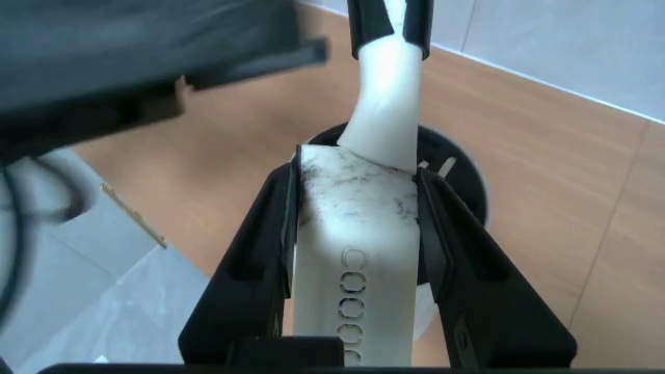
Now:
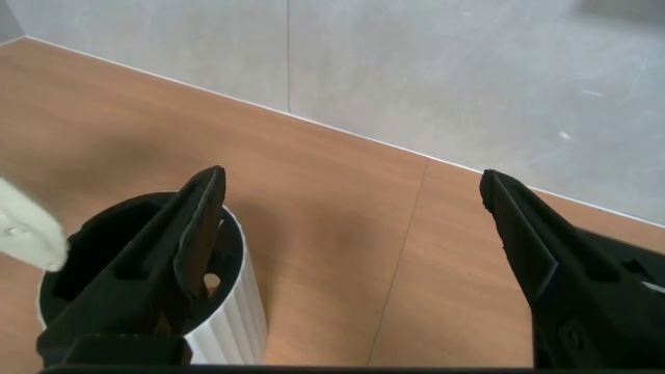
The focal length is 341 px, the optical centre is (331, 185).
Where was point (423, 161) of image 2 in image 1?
[640, 123]
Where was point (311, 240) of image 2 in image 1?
[489, 198]
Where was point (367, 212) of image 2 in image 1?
[559, 176]
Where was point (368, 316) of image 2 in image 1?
[560, 296]
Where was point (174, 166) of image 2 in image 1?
[339, 101]
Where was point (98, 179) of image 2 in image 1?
[270, 106]
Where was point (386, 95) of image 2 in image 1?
[609, 31]
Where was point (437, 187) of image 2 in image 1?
[661, 158]
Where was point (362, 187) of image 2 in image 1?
[553, 146]
